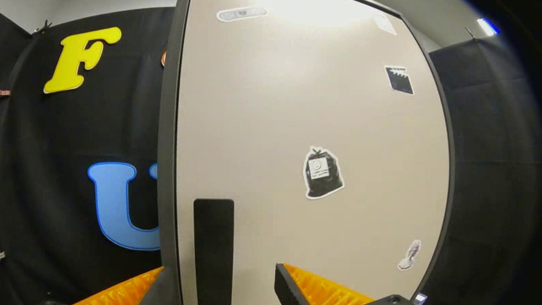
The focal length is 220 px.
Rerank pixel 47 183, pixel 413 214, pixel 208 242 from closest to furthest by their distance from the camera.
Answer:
pixel 208 242, pixel 413 214, pixel 47 183

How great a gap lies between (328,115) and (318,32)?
121mm

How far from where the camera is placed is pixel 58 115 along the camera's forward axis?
44.1 centimetres

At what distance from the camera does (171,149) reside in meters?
0.17

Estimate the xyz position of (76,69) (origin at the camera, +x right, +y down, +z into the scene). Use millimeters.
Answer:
(-604, -347, 472)

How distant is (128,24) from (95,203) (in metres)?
0.73

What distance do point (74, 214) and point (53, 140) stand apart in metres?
0.27

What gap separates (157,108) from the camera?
56.3 cm

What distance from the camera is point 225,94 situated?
0.19 meters

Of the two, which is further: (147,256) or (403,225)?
(147,256)

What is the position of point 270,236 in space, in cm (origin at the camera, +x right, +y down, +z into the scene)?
(0.2, 8.3, 18.1)

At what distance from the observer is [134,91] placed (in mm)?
546

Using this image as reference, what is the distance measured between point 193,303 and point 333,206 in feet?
0.57

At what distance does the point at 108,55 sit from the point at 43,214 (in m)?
0.63

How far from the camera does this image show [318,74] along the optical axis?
21.1cm

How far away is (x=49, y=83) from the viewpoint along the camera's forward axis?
426 mm

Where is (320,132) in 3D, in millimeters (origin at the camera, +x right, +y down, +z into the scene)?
(46, -21, 202)

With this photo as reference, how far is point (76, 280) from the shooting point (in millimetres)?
381

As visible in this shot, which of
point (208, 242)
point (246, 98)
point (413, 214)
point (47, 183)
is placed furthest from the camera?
point (47, 183)

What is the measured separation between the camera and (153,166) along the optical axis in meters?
0.54

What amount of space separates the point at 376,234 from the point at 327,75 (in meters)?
0.19

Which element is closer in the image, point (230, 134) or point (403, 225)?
point (230, 134)

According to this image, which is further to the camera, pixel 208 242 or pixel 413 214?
pixel 413 214
